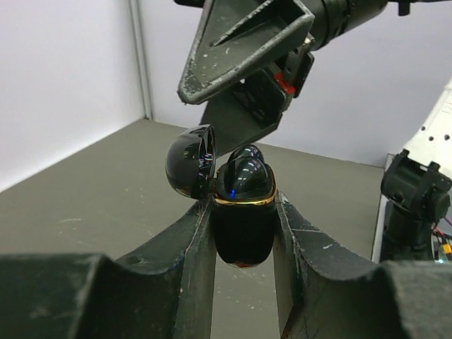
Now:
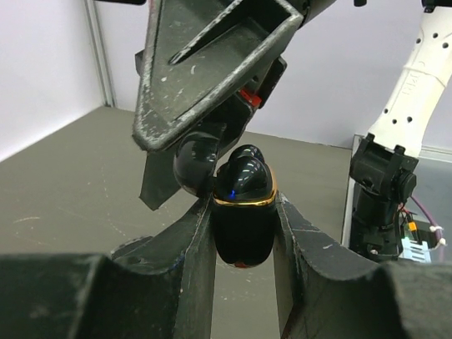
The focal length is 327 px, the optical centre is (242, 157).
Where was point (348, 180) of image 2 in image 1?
[380, 198]
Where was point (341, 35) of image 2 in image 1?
[376, 54]
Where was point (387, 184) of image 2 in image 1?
[418, 201]
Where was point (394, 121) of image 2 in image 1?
[431, 138]
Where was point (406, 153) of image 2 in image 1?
[441, 170]
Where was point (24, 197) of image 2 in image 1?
[68, 200]
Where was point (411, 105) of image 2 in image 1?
[450, 124]
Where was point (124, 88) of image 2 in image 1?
[162, 102]
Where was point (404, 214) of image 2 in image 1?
[439, 236]
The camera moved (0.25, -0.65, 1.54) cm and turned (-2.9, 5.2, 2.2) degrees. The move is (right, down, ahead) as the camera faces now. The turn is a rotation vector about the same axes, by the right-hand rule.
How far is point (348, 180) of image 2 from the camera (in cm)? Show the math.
Match in image 1: (380, 198)
Lens distortion: small
With the camera's turn undone = (380, 198) rotated by (2.9, -5.2, -2.2) degrees = (347, 176)
Disparity in y = 176 − 180 = -4 px, too small to triangulate
Depth by eye ≈ 65.6 cm
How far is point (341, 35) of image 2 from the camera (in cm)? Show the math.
Match in image 1: (376, 54)
Lens distortion: small
With the camera's turn undone = (376, 54) rotated by (2.9, -5.2, -2.2) degrees = (340, 35)
Disparity in x = 340 − 341 = -1 px, too small to triangulate
Depth by eye ≈ 70.3 cm
